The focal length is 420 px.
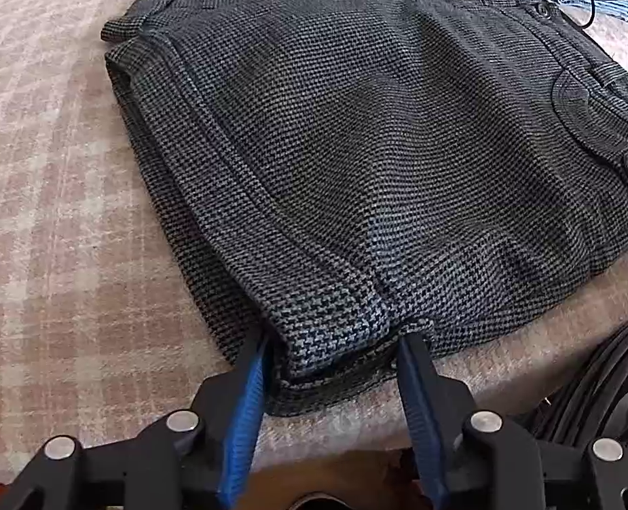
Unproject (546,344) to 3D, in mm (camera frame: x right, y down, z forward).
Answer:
(105, 42, 166)

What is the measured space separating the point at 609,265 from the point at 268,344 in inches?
7.21

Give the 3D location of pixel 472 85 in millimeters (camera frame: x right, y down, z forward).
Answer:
(95, -101, 221)

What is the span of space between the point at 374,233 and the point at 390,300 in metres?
0.03

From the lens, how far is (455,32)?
0.24 m

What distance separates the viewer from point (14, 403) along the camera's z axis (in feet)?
0.43

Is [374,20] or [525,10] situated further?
[525,10]

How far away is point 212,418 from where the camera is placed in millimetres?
80

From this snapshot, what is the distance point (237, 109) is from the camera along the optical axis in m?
0.19

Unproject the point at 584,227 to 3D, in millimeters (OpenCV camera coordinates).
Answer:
(135, -12, 176)

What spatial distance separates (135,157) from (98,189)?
2.5cm

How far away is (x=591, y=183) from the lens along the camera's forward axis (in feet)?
0.64

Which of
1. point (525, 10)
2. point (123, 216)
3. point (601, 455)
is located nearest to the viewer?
point (601, 455)

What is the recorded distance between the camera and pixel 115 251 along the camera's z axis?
0.17 meters

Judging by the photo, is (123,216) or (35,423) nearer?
(35,423)

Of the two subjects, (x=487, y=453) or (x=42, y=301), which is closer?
(x=487, y=453)

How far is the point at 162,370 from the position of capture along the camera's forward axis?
0.478 ft

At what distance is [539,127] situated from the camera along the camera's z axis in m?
0.21

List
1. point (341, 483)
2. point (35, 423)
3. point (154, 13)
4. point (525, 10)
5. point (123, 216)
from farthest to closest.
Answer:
point (341, 483), point (525, 10), point (154, 13), point (123, 216), point (35, 423)

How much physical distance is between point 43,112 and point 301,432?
232 mm

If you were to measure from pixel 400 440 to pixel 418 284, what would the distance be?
73 mm

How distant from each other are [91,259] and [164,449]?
0.405ft

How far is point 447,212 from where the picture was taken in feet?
0.58
